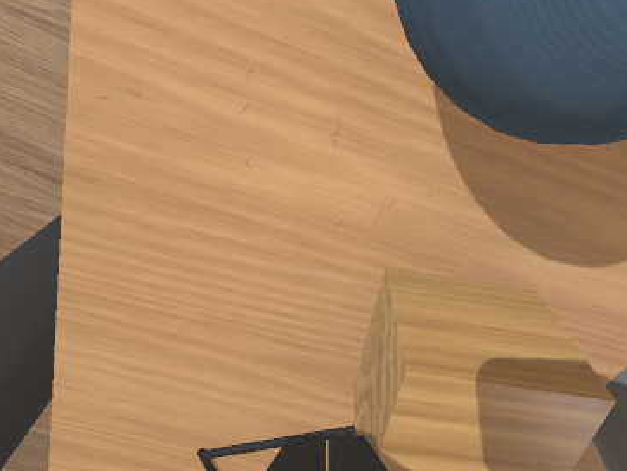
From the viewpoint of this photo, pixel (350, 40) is 10 cm away.
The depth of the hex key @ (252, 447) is 15 cm.
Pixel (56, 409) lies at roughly 15 cm from the camera.
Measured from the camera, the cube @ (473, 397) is 9 cm away.
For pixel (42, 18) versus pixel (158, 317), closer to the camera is pixel (158, 317).
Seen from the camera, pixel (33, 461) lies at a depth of 137 cm.
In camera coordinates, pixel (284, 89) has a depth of 11 cm.
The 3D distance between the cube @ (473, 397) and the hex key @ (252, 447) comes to 9 cm.
